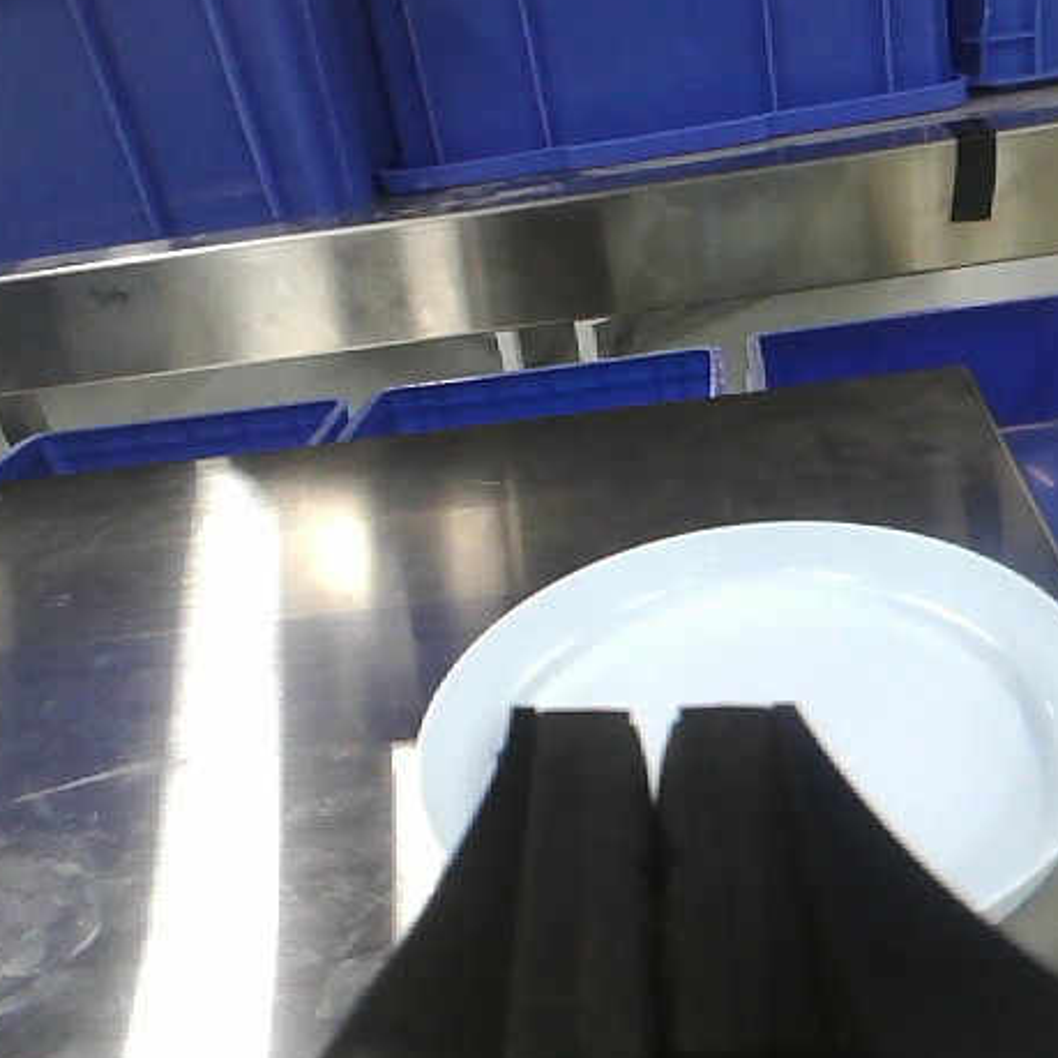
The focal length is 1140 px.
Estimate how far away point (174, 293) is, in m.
0.544
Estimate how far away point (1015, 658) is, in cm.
32.4
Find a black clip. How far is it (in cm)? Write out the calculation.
Location: (969, 171)
Endpoints: (973, 118), (973, 220)
Apparent size = 220 - 118 = 102 px
Real size ≈ 4.5 cm
Distance from the camera = focal length × real size / apparent size = 1140 × 4.5 / 102 = 50.3 cm
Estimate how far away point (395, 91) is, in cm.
68.5
